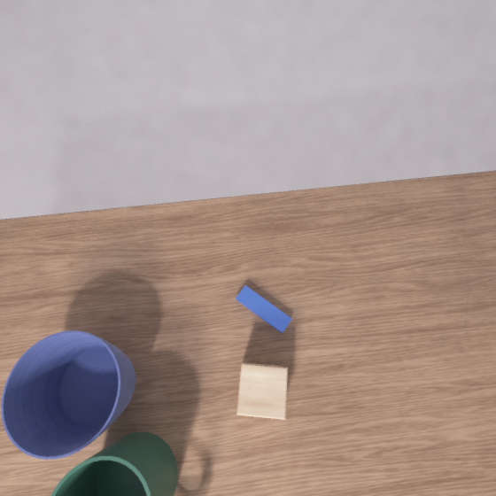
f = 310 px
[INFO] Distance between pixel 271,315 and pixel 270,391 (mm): 89 mm
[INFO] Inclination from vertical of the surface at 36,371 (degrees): 9 deg
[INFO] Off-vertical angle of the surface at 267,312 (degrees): 90 deg
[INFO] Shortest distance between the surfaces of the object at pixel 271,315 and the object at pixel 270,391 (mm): 37 mm
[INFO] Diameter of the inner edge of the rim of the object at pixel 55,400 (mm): 105 mm
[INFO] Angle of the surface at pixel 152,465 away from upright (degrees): 0 deg
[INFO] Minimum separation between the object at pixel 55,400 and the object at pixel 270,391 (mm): 112 mm
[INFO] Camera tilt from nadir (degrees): 20 deg
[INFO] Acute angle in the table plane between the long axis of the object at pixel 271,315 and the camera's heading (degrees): 54 deg
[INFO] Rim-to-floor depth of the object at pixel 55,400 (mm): 71 mm
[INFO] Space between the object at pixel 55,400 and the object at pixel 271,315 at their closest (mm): 140 mm
